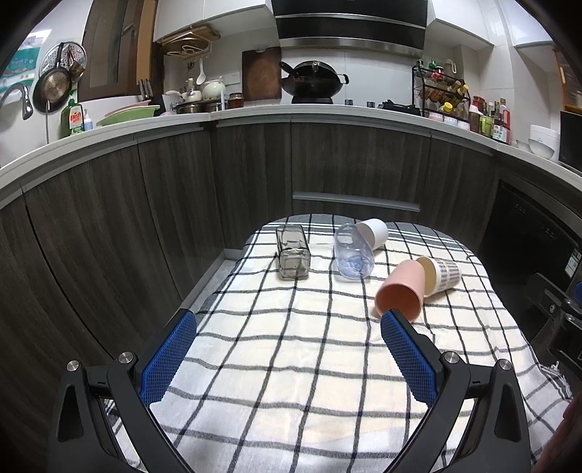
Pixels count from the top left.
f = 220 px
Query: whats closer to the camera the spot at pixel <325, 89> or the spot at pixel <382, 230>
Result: The spot at pixel <382, 230>
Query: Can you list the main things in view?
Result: There are cups, clear containers, a cloth-covered table, a kitchen counter, a black pot, hanging pans, bottles and your gripper fingers.
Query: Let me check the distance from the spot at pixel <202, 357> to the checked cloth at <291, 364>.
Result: 11.6 cm
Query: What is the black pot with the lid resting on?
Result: It is on the stove area of the kitchen counter, under the range hood.
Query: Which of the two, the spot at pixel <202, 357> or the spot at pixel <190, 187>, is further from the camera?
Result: The spot at pixel <190, 187>
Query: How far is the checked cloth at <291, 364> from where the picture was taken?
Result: 25.4 cm
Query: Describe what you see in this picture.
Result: Your dark gripper fingers with blue pads reach over a cloth-covered table holding several cups and clear containers, with a dark curved kitchen counter behind it.
